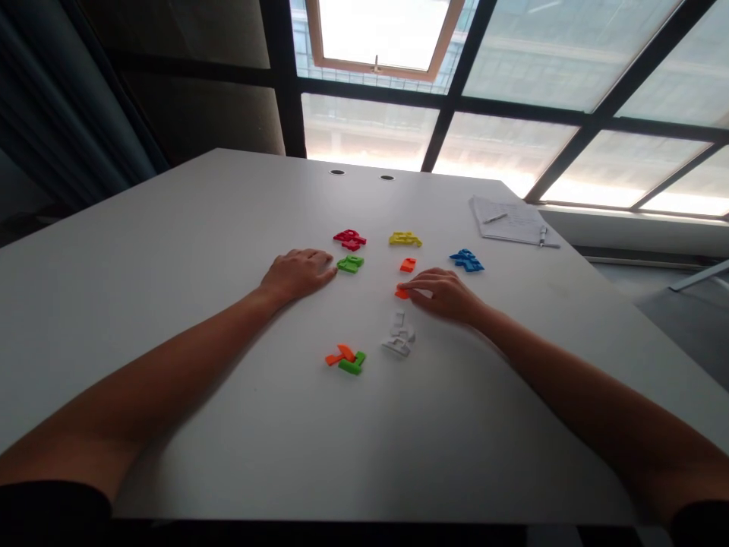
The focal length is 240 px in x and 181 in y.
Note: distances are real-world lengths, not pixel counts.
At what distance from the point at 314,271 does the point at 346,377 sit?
0.741 feet

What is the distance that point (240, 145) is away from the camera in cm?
140.6

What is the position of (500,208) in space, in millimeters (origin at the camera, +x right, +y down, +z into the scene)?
(460, -291, 784)

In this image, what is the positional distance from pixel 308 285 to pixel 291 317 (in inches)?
2.95

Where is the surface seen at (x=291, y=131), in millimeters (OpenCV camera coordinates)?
(-402, -1048, 1327)

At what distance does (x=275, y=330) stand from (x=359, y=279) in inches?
7.61

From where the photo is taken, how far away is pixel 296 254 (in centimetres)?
44.7

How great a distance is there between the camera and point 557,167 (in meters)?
1.528

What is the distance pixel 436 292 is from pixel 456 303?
3.7cm

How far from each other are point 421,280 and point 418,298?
0.141 ft

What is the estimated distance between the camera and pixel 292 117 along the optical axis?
125.5 centimetres

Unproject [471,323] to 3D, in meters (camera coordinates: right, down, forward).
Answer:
(0.160, 0.100, 0.351)

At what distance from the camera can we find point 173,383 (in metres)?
0.276

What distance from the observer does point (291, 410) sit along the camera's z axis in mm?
289

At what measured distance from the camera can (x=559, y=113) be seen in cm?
125.7

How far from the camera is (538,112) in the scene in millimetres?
1244

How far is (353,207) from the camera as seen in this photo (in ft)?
2.975
